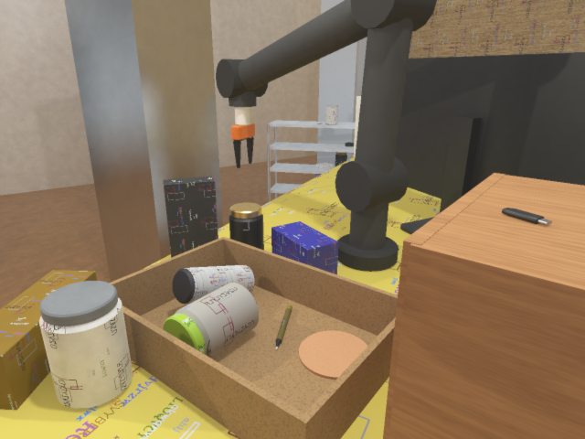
[request] For this image, determine the depth of the box at [305, 246].
[reply] 731 mm
[request] In this picture, how far from the camera is the jar at [215, 319]?
[reply] 530 mm
[request] Farther one, the spot at pixel [223, 230] or the coaster at [330, 352]?
[reply] the spot at pixel [223, 230]
[request] Which object lies further away from the lens, the spot at pixel [451, 190] or the spot at pixel [24, 273]?
[reply] the spot at pixel [24, 273]
[request] What's the extra depth of the spot at pixel [480, 167] beyond the spot at pixel [402, 396]?
[reply] 557 mm
